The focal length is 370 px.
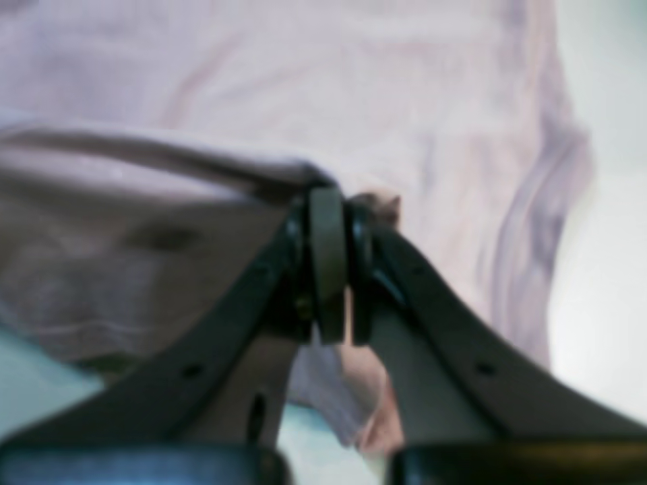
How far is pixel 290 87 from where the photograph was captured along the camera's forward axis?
0.708 feet

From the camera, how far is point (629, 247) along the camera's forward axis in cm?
20.4

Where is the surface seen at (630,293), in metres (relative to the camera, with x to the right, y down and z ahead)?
(0.174, 0.029, 0.199)

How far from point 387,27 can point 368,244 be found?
0.632 feet

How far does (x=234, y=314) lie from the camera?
0.072m

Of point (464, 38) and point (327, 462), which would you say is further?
point (464, 38)

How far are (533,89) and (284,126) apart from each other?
15.6 cm

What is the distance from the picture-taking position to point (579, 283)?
0.652 feet

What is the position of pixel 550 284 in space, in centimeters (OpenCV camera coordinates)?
(12.4, 2.3, 19.5)

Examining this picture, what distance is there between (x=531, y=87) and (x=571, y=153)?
0.158 feet

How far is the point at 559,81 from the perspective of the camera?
0.738 ft

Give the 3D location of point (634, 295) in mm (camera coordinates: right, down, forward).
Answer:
(176, 30, 199)

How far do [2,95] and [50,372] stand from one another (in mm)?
150

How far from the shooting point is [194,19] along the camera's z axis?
0.221 meters

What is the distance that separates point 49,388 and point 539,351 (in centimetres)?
24.1

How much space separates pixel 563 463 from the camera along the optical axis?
0.040 metres

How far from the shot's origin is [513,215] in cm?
20.2

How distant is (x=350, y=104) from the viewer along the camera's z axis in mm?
215

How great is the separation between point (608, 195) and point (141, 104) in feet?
0.898
